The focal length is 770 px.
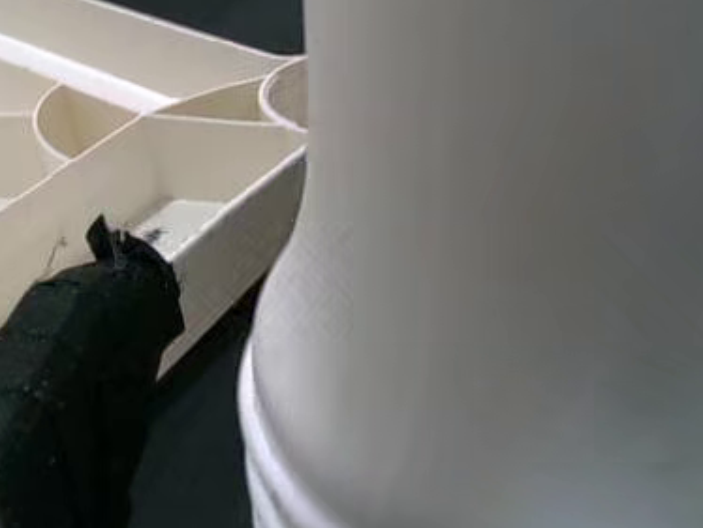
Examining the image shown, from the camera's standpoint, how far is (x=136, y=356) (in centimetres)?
8.8

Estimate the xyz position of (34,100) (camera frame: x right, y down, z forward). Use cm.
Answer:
(-12.4, -6.4, 29.6)

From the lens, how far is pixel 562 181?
6.8 centimetres

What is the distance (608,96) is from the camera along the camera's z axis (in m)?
0.07

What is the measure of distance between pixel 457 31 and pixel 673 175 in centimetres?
2.5

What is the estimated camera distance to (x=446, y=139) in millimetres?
76

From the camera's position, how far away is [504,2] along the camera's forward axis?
0.07 meters

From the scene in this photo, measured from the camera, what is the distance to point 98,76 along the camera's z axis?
0.960ft

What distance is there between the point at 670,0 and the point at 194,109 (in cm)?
19.5

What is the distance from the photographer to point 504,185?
0.07 m

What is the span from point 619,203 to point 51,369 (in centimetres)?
5.2

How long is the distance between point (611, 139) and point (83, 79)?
10.19 inches

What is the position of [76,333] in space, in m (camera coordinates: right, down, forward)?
(-0.027, 0.007, 0.076)

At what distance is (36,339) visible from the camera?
2.94 inches

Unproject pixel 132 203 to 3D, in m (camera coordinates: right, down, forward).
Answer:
(-0.064, -0.018, 0.225)

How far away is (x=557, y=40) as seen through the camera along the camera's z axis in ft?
0.22

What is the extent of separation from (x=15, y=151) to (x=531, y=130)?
210mm
